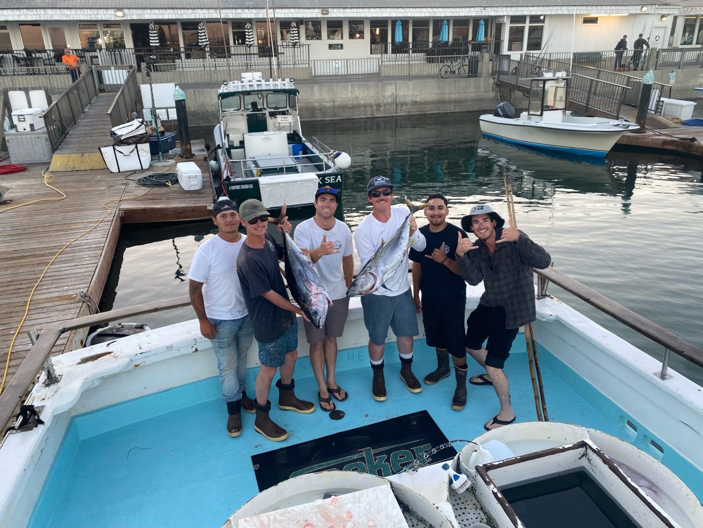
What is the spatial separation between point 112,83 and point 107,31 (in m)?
6.28

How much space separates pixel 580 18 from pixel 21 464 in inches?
1362

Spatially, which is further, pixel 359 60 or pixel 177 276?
pixel 359 60

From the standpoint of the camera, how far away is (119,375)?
380cm

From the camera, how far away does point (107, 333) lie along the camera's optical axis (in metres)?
6.07

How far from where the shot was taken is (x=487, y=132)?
2011 cm

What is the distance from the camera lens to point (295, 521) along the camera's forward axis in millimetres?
1861

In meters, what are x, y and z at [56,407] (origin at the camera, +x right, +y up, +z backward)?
(-1.99, -0.97, -3.23)

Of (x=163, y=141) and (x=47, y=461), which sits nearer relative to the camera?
(x=47, y=461)

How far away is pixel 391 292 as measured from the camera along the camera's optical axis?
3.79 m

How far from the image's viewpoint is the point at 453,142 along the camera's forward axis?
20109 millimetres

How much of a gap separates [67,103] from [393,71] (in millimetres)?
16734

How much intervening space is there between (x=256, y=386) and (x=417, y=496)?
1.89 meters

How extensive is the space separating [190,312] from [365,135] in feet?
49.6

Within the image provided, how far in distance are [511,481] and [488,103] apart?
1067 inches

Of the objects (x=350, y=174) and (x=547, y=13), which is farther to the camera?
(x=547, y=13)

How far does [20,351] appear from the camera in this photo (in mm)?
5613

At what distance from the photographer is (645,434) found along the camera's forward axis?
3.38 meters

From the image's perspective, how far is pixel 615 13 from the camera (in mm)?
28344

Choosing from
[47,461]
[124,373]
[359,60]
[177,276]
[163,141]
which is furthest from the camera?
[359,60]

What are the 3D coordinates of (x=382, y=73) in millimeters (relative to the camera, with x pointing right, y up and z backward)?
(1706, 10603, -26828)

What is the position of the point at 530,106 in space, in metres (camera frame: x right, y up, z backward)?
(7.48, 6.56, -20.12)

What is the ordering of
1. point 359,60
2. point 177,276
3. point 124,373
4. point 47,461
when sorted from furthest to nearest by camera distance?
point 359,60
point 177,276
point 124,373
point 47,461
